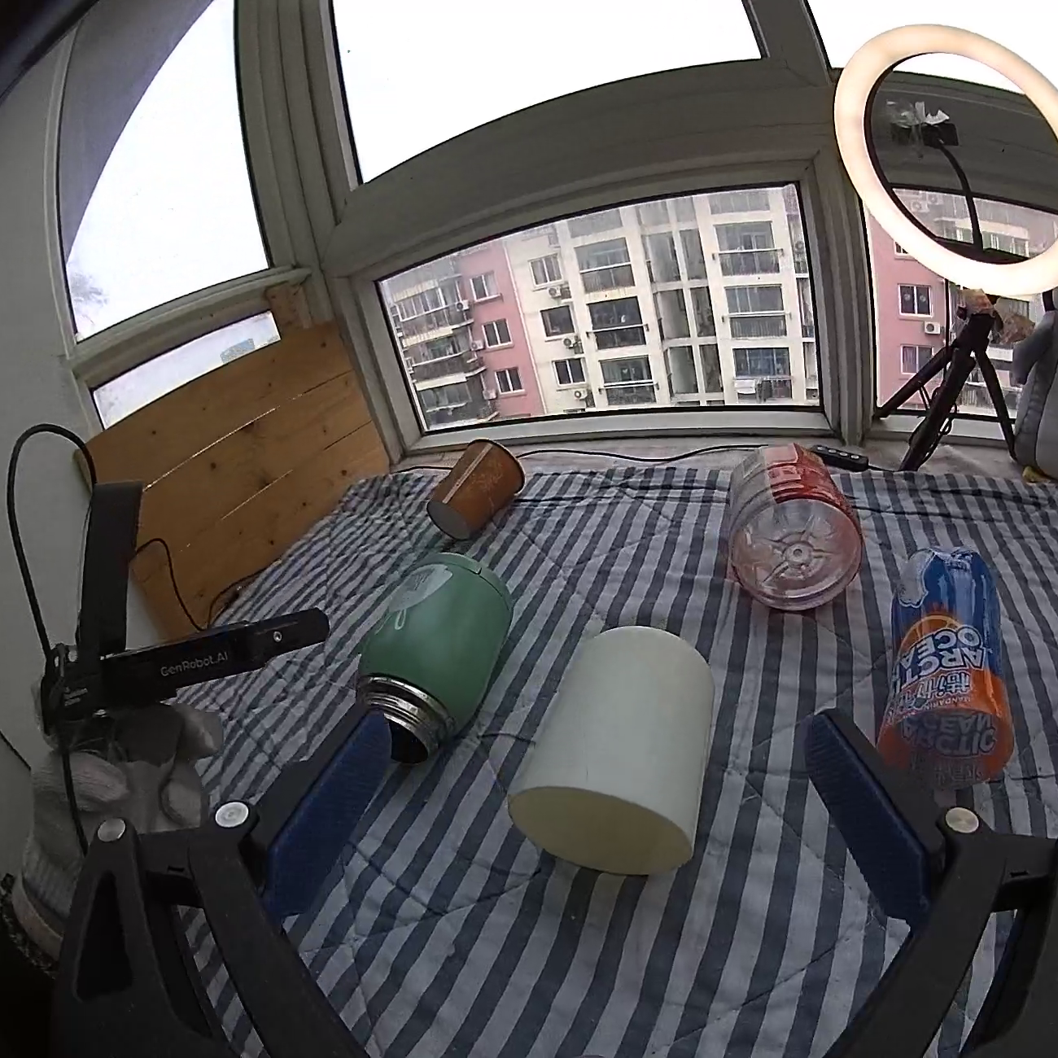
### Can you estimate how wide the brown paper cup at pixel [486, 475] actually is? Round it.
~6 cm.

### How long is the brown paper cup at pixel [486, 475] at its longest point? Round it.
~10 cm.

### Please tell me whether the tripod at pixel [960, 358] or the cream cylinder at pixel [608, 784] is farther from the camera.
The tripod.

